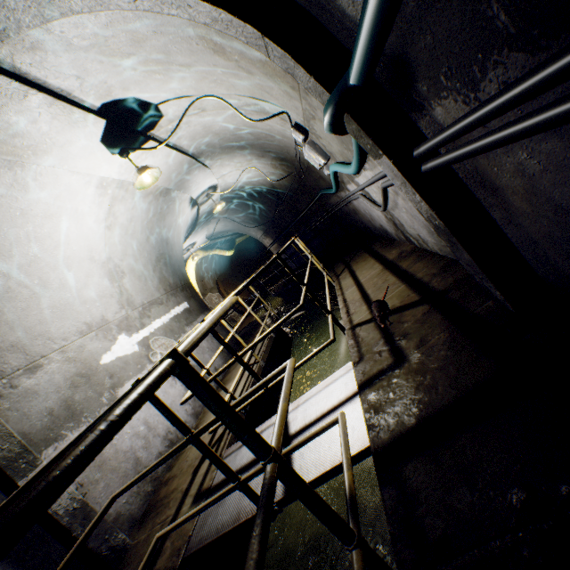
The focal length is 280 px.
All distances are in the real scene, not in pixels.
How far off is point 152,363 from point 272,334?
246cm

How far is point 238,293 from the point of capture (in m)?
2.78

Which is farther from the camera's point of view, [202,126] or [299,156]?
[299,156]

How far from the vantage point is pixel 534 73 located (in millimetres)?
685

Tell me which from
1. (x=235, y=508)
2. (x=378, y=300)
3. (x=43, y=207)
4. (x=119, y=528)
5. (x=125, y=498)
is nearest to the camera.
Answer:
(x=235, y=508)

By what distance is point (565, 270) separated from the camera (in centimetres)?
141

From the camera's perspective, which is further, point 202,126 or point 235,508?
point 202,126

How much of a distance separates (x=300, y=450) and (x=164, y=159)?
495cm

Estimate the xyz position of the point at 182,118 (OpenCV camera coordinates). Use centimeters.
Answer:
(-136, -220, 378)

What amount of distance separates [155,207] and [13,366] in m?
3.87

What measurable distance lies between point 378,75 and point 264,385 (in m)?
1.83

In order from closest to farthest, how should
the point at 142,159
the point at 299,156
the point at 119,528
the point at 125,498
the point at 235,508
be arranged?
the point at 235,508
the point at 119,528
the point at 125,498
the point at 142,159
the point at 299,156

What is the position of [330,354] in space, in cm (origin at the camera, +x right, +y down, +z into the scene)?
(93, 139, 576)

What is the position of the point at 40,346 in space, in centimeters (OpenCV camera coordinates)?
(-312, 79, 364)

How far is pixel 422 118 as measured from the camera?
147 centimetres

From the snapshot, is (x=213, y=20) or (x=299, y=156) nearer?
(x=213, y=20)

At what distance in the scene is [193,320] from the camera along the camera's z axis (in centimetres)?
690

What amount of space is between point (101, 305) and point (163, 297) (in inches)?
65.5

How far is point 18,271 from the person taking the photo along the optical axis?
11.6 ft

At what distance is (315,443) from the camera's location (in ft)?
7.11

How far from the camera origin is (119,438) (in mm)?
3807

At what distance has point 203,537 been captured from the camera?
2.24 metres

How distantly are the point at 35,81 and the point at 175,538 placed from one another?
4.27 metres
